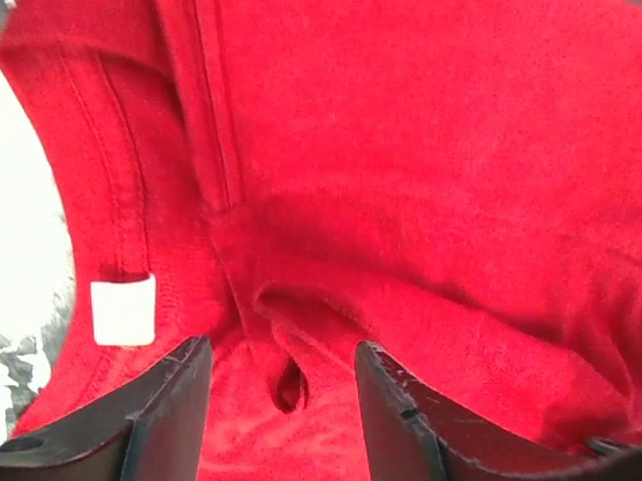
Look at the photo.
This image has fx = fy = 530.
[request] Relative to the hand, does the white label located at [124, 306] fall on the left or right?
[reply] Left.
[request] Tell me the along-axis distance from the gripper's tips to the red cloth located at [444, 159]. Roughly is fine.
[reply] 3 inches.
[request] Give the depth of the white label located at [124, 306] relative to the camera. Roughly is fine.
[reply] 7 inches.
